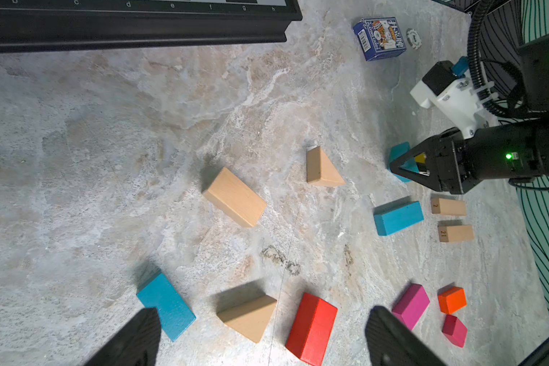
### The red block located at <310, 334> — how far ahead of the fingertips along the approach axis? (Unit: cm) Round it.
9

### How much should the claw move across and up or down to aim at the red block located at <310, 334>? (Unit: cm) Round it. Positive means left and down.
(-5, 16)

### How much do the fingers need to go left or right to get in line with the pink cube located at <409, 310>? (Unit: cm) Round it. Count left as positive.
-20

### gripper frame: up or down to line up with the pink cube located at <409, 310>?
down

